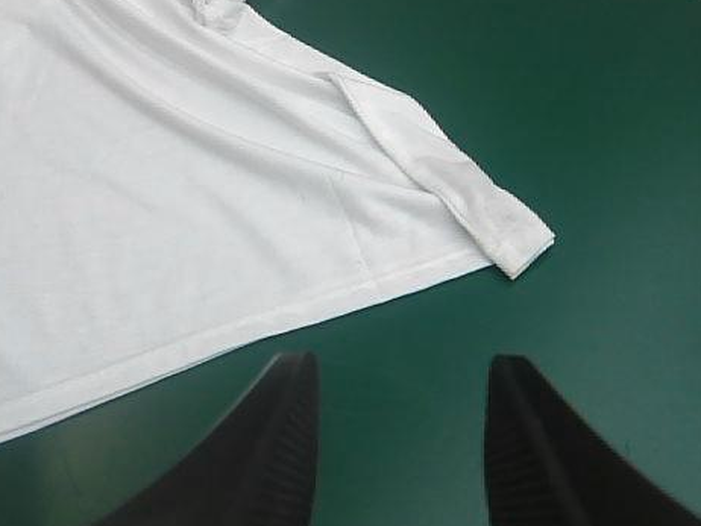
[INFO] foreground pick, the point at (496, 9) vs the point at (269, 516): The point at (269, 516)
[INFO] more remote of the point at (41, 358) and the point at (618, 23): The point at (618, 23)
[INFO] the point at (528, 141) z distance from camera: 0.539 m
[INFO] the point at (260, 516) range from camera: 0.082 m
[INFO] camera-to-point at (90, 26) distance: 0.649 m
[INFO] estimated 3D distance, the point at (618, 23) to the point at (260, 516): 0.611 m
